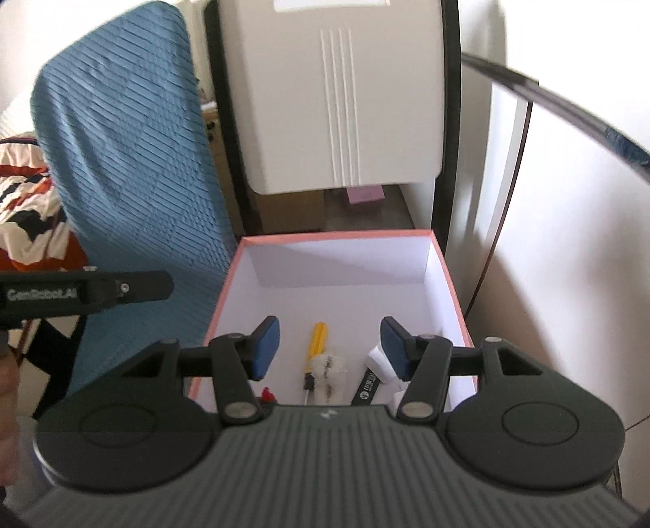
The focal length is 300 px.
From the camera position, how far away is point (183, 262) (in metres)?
0.474

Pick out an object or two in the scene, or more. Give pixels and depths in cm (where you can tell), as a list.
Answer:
- yellow-handled screwdriver (316, 345): 41.2 cm
- patterned cloth (24, 211)
- pink-rimmed box (413, 298): 46.3 cm

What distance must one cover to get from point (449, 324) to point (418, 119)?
265 millimetres

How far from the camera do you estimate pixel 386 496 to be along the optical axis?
3.5 cm

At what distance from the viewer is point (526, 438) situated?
4.1 centimetres

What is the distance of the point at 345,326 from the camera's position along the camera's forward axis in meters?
0.441

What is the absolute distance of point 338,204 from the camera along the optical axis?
1174mm

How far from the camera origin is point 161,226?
0.428 m

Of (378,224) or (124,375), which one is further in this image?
(378,224)

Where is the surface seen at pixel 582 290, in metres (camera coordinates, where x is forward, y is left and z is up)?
(0.260, -0.299, -0.044)

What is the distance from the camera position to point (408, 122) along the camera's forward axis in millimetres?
349

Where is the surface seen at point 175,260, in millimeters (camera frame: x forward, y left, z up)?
(472, 262, -13)

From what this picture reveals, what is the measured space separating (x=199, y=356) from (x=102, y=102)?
40.9 centimetres

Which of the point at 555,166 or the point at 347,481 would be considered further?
the point at 555,166

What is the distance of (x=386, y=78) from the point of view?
31.0cm

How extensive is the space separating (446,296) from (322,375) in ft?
0.634

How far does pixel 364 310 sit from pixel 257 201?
0.763ft

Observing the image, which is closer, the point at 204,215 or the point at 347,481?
the point at 347,481
